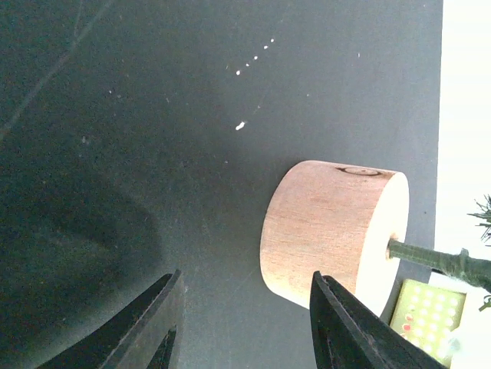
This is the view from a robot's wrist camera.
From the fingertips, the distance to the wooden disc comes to 5.6 cm.
